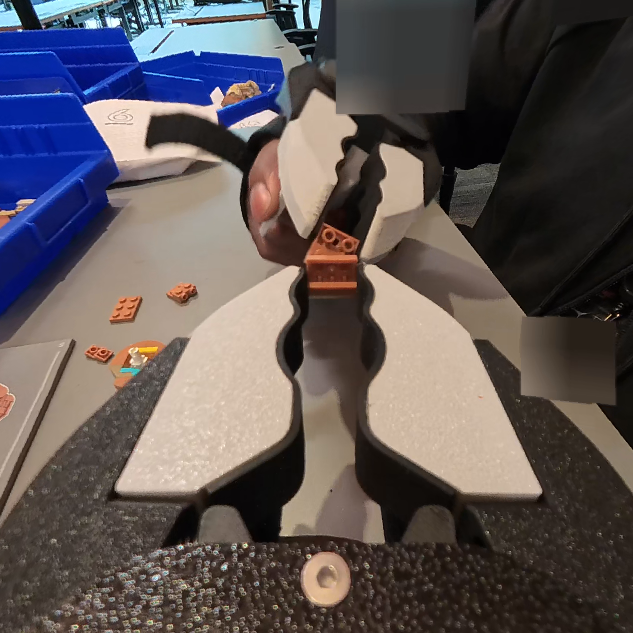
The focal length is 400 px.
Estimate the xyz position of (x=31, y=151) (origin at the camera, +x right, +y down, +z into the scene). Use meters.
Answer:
(-0.279, -0.165, 0.404)

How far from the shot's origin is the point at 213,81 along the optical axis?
941mm

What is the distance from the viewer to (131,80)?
0.655 metres

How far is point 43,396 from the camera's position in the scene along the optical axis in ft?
0.789

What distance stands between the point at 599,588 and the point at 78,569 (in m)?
0.068

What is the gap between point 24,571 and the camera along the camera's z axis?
0.183ft

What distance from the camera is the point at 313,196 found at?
0.147 m

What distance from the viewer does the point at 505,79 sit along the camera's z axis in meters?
0.342

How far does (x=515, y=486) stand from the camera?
2.49 inches

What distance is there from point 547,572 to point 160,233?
1.264 feet

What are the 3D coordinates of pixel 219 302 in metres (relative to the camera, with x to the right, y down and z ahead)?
(-0.070, -0.012, 0.297)

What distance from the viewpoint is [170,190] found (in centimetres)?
44.6

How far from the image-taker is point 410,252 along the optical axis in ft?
1.066

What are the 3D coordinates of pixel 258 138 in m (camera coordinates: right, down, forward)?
(-0.028, -0.087, 0.194)

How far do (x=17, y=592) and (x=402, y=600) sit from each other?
4.8 centimetres
